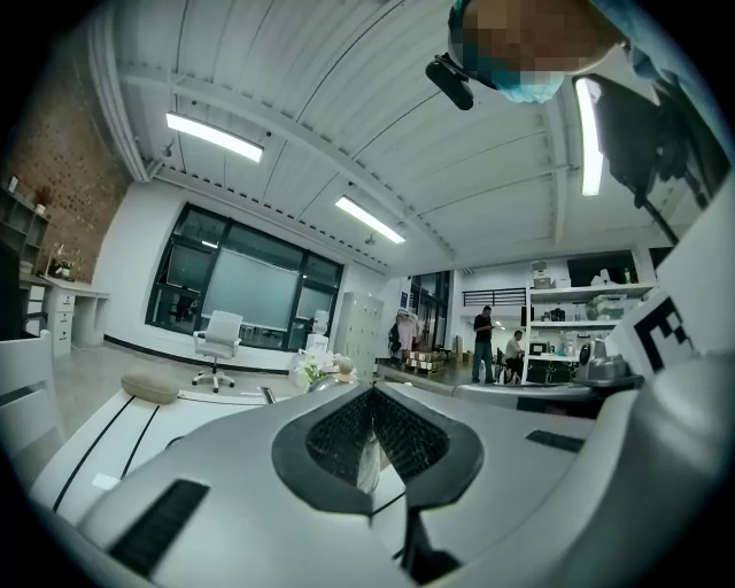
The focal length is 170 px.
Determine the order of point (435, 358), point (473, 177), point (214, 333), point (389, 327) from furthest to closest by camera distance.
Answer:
point (389, 327)
point (435, 358)
point (214, 333)
point (473, 177)

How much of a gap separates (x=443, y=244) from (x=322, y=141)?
255.1cm

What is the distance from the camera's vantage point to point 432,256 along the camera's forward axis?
145.96 inches

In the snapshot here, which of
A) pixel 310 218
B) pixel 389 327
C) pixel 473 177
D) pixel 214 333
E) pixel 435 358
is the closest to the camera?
pixel 473 177

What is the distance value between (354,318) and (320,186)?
2429 mm

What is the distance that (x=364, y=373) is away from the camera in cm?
361.4

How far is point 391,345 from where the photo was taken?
4.584 metres

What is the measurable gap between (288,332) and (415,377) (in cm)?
277.1

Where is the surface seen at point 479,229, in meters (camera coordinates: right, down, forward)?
(1.749, -1.076, 2.412)

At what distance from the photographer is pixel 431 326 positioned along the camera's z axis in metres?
6.339

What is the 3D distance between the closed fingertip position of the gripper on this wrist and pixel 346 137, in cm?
212.9

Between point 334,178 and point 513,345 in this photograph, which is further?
point 513,345

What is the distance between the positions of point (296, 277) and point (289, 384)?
6.844 ft

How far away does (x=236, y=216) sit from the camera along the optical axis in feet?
8.351

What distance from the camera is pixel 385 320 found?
15.335 feet

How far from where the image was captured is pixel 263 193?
2344mm

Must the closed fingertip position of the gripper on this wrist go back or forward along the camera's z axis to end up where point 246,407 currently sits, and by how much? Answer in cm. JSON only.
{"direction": "forward", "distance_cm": 30.3}

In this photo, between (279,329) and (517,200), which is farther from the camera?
(279,329)

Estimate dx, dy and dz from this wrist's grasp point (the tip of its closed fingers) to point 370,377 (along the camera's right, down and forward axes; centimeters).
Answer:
(-1.1, 180.2, 361.3)

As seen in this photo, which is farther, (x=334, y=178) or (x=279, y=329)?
(x=279, y=329)

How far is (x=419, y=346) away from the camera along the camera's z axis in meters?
5.043

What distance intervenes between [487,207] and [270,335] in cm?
418.4

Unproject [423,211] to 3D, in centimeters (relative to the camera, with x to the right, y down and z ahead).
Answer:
(76.5, -122.4, 231.2)

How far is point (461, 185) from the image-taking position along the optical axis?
173.0 cm

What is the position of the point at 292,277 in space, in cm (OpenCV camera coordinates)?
(-162.0, -38.6, 339.4)

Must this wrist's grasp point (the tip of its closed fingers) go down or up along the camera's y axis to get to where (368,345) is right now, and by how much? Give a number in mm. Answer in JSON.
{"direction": "down", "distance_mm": 1026}

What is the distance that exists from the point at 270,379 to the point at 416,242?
11.934ft
